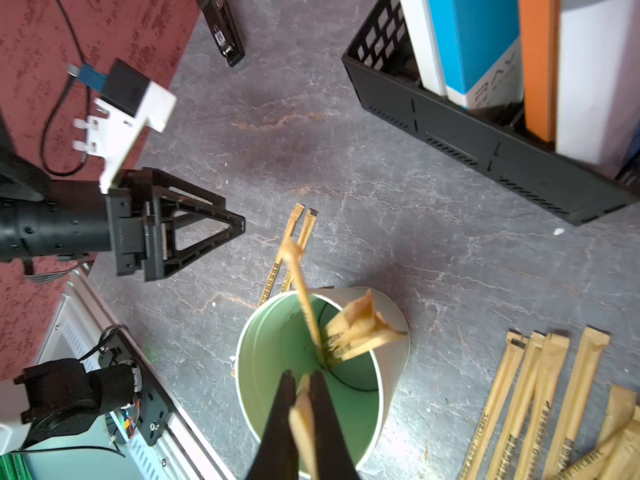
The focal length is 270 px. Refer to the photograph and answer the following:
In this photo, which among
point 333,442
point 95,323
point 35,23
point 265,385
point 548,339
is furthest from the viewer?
point 95,323

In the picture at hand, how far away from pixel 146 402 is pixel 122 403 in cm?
3.4

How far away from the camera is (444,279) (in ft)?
0.956

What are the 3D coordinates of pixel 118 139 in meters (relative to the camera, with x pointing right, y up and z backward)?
(-0.159, 0.074, -0.202)

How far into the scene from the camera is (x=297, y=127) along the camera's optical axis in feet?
1.281

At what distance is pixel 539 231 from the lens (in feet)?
0.873

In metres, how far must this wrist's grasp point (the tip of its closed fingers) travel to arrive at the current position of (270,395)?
0.134

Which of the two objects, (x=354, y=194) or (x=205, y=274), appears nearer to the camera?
(x=354, y=194)

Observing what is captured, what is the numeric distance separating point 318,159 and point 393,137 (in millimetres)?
100

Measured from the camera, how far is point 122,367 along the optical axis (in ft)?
1.405

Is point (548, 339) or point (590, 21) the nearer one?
point (590, 21)

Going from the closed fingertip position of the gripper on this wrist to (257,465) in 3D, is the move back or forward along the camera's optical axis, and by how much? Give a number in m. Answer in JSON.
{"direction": "back", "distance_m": 0.035}

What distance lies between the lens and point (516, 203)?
27.6 cm

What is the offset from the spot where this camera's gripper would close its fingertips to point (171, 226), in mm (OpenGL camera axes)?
(-113, 59, -111)

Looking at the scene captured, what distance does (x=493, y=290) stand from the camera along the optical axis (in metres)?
0.274

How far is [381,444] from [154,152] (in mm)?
584

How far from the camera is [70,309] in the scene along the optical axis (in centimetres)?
56.1

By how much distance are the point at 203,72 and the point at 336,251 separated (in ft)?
1.374

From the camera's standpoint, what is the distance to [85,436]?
0.477 meters

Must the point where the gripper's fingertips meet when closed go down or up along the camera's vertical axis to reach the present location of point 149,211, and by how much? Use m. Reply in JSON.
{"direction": "up", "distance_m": 0.071}

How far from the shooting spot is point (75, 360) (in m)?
0.369

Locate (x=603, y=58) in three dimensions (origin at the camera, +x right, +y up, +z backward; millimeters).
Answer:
(131, 79, -131)

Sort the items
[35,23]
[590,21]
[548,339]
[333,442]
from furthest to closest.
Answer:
[35,23] → [548,339] → [590,21] → [333,442]

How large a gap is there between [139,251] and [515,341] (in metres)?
0.335

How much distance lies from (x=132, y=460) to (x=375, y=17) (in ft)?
2.202

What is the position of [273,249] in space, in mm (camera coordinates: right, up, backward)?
(-67, -11, -379)
